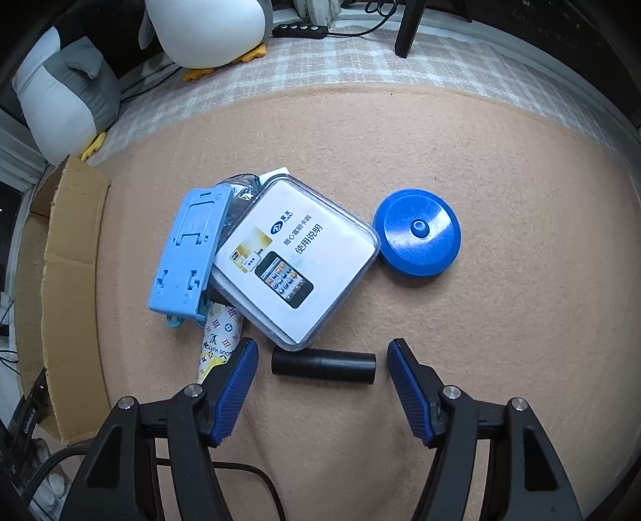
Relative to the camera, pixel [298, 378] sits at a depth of 130 mm.
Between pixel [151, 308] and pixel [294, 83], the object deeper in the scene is pixel [294, 83].
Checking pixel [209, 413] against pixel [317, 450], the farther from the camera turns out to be pixel [317, 450].
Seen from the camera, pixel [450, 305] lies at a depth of 126 mm.
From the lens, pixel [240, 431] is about 128 mm away.
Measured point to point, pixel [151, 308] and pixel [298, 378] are 90 mm apart.
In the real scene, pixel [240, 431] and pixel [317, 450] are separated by 49 mm, point to point.
